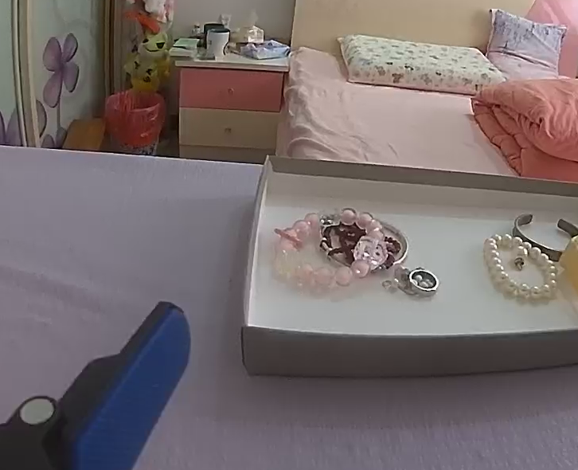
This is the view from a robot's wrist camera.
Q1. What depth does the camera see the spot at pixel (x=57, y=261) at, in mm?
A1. 321mm.

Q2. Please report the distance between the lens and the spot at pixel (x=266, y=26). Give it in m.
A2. 2.109m.

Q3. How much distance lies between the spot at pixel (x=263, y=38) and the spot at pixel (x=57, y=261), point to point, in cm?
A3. 202.5cm.

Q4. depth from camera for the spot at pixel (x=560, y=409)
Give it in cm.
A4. 23.3cm.

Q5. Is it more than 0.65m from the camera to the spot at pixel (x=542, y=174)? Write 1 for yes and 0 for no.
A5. 1

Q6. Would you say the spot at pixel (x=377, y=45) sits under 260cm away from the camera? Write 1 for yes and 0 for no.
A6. 1

